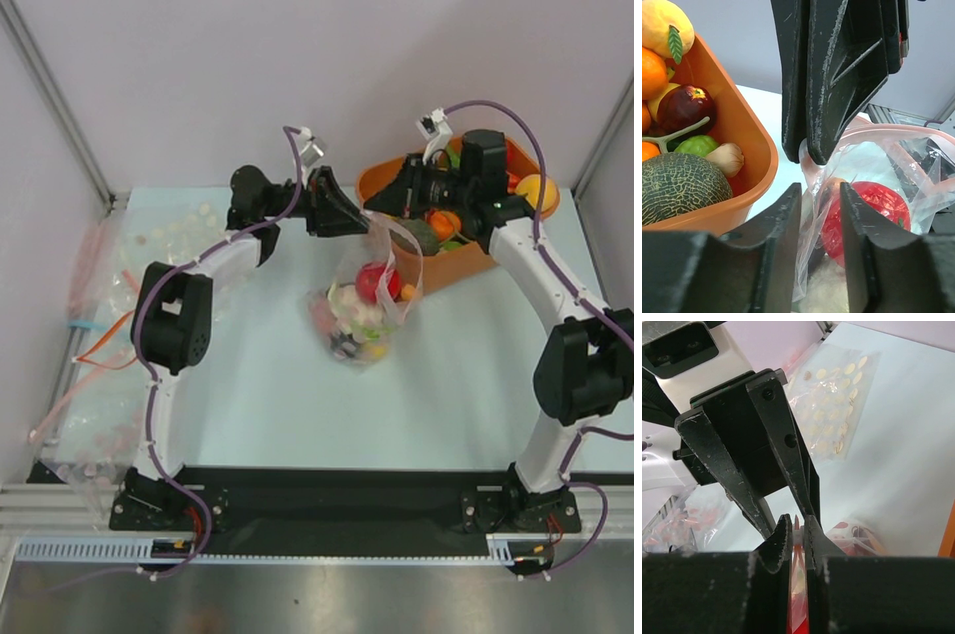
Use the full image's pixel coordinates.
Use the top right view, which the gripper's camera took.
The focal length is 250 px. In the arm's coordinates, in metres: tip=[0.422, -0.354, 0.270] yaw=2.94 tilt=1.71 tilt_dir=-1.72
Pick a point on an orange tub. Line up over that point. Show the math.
Orange tub: pixel (759, 150)
Spot straight below the gripper: (816, 185)
Error right in the image ≈ -0.039 m
Error up in the image ≈ 0.135 m
Image right, in the arm's axes = (cos(yaw), sin(yaw)) = (cos(2.94), sin(2.94)) = (-0.980, 0.200)
Image up, in the arm's axes = (-sin(yaw), cos(yaw)) = (-0.200, -0.980)
Move = error right × image right + error up × image up = -0.039 × (-0.980, 0.200) + 0.135 × (-0.200, -0.980) = (0.011, -0.140) m
Target = tip + move = (0.422, -0.354) + (0.011, -0.140) = (0.433, -0.494) m
Length of the move = √(0.011² + (-0.140)²) = 0.140 m
Lined up before moving (within 0.02 m)? 0.140 ≥ 0.02, so no
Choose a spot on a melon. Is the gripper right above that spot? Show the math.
Melon: pixel (671, 189)
Spot straight below the gripper: (816, 185)
Error right in the image ≈ -0.109 m
Error up in the image ≈ 0.058 m
Image right, in the arm's axes = (cos(yaw), sin(yaw)) = (cos(2.94), sin(2.94)) = (-0.980, 0.200)
Image up, in the arm's axes = (-sin(yaw), cos(yaw)) = (-0.200, -0.980)
Move = error right × image right + error up × image up = -0.109 × (-0.980, 0.200) + 0.058 × (-0.200, -0.980) = (0.095, -0.079) m
Target = tip + move = (0.422, -0.354) + (0.095, -0.079) = (0.517, -0.433) m
Length of the move = √(0.095² + (-0.079)²) = 0.124 m
Lined up (within 0.02 m)? 0.124 ≥ 0.02, so no
